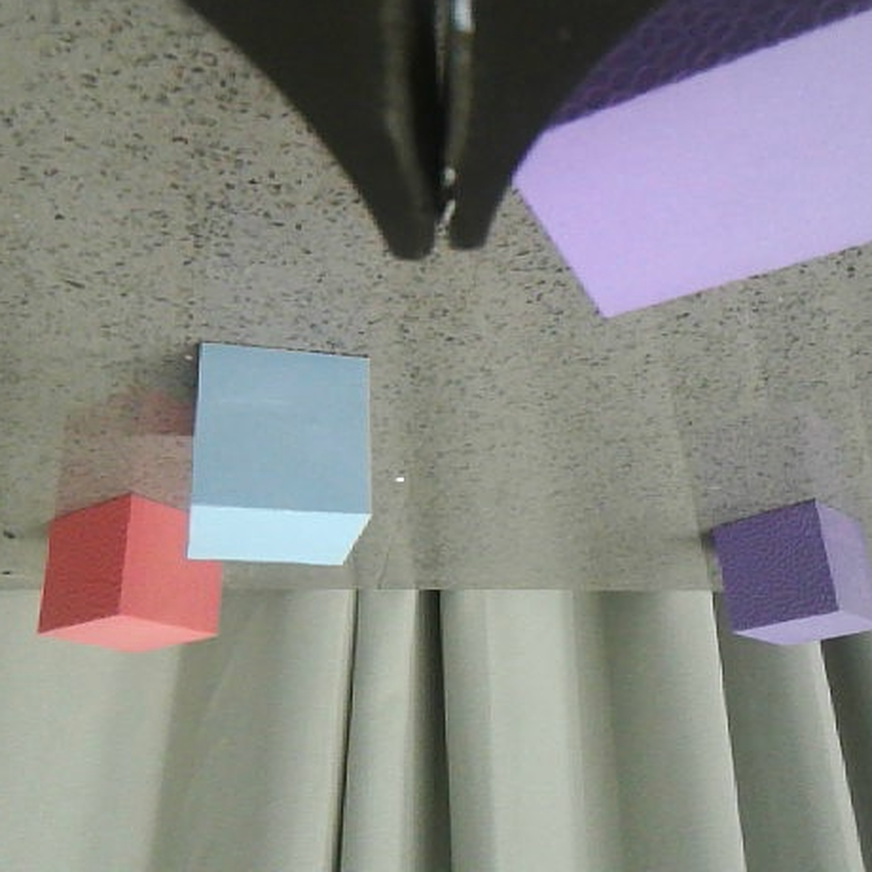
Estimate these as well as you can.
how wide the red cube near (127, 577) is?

8.5 cm

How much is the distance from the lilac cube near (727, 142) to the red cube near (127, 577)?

35.9 cm

